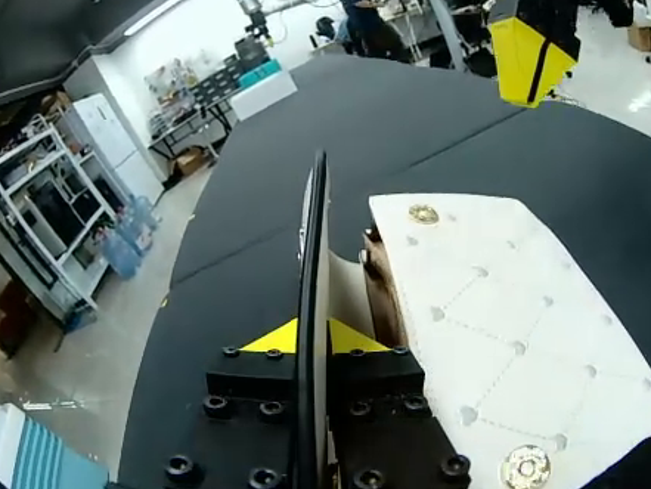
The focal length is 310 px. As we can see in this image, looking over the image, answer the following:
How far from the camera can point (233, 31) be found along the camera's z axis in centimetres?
403.5

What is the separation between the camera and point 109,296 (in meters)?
2.61

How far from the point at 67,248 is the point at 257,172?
10.154 feet

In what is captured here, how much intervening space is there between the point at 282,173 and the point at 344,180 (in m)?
0.18

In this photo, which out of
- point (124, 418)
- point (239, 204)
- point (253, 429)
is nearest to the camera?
point (253, 429)

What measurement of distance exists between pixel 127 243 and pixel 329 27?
4.22 m

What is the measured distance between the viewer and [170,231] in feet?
10.17

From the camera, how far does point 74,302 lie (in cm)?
246.6

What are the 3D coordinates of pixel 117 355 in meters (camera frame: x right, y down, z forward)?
(-1.476, 0.846, 1.793)

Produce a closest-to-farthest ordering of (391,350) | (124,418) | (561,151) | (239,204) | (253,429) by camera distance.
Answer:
(253,429) < (391,350) < (561,151) < (239,204) < (124,418)

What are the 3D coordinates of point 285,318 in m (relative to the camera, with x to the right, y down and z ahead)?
(-0.040, 0.076, 0.312)

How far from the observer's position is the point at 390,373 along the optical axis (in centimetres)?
8.1

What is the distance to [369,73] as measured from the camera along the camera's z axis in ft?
3.22

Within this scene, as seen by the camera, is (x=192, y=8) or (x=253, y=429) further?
(x=192, y=8)

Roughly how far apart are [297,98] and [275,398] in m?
1.26

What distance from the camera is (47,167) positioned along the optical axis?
251.6 cm

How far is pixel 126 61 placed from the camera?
3.82 m

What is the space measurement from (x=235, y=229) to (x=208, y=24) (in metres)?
5.18

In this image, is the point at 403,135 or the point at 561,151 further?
the point at 403,135

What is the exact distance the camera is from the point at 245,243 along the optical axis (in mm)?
462

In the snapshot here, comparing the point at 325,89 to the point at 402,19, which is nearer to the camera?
the point at 325,89

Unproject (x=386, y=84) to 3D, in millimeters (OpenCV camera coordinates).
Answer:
(173, -439, 778)

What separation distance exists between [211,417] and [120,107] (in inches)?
208.96
